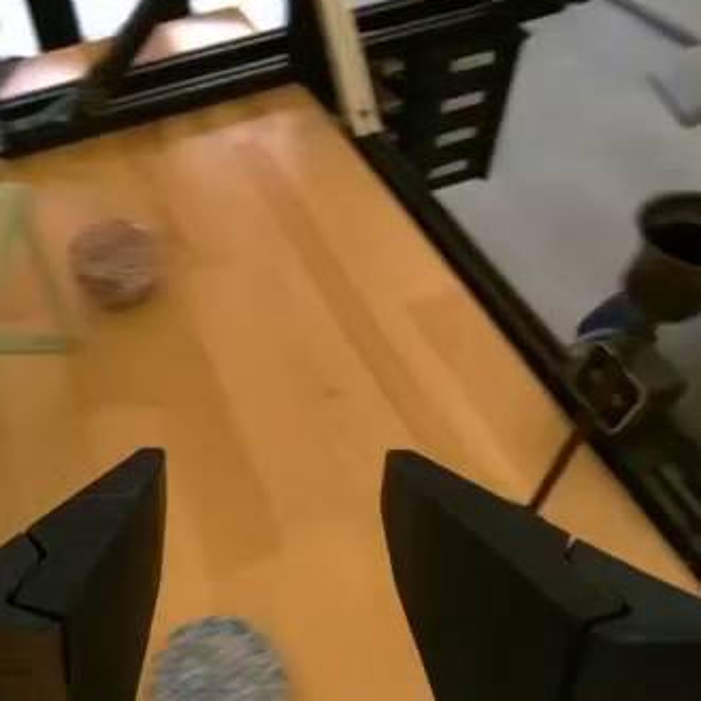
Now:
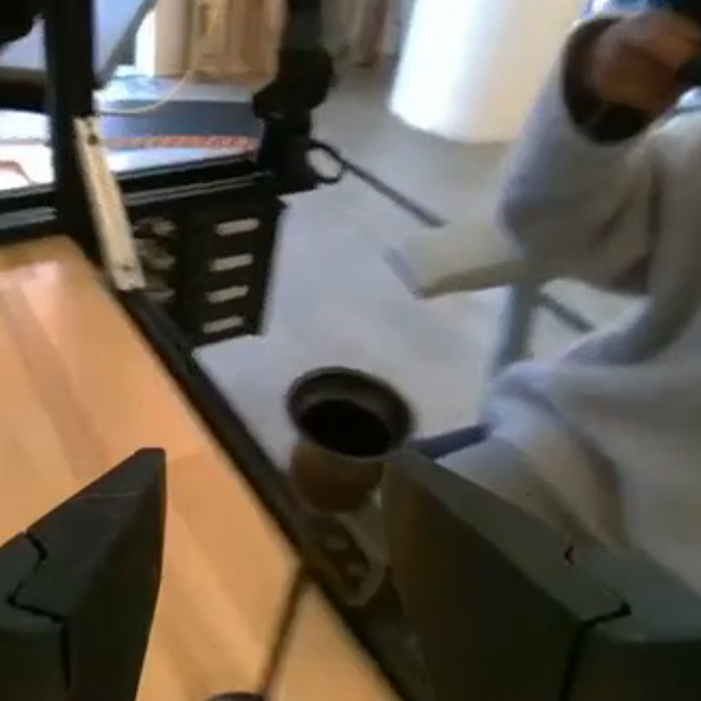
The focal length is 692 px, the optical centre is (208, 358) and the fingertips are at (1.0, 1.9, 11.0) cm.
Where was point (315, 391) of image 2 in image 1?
[662, 213]
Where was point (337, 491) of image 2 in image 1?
[668, 298]
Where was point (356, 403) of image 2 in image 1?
out of view
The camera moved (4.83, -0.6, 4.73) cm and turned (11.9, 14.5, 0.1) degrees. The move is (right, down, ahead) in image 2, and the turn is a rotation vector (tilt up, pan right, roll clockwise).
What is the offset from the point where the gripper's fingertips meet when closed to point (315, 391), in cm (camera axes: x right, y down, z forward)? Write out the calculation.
Match in image 1: (662, 213)
Lens distortion: small
Corrected for the turn = (662, 213) rotated by (-11.9, -14.5, -0.1) degrees = (437, 367)
Disparity in x = 437 - 315 = 122 px
Pixels from centre = 437 - 208 = 229 px
Depth = (focal length * move right - pixels from centre * move ahead) / disparity = (692 * 4.83 - 229 * 4.73) / 122 = (3342.36 - 1083.17) / 122 = 2259.19 / 122 = 18.5 cm
Right of the camera = (x - centre x) * depth / focal length = (315 - 208) * 18.5 / 692 = 2.9 cm
Down from the camera = (y - centre y) * depth / focal length = (391 - 358) * 18.5 / 692 = 0.9 cm
Offset = (right, down, depth) - fingertips = (2.9, 0.9, 18.5) - (1.0, 1.9, 11.0) = (1.9, -1.0, 7.5) cm
Between the fingers? no
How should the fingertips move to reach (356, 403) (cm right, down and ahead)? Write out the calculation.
Match in image 1: out of view, so can't triangulate
Depth: about 18.0 cm
Right of the camera = (x - centre x) * depth / focal length = (356 - 208) * 18.0 / 692 = 3.8 cm
Down from the camera = (y - centre y) * depth / focal length = (403 - 358) * 18.0 / 692 = 1.2 cm
Offset = (right, down, depth) - fingertips = (3.8, 1.2, 18.0) - (1.0, 1.9, 11.0) = (2.8, -0.7, 7.0) cm
Between the fingers? no
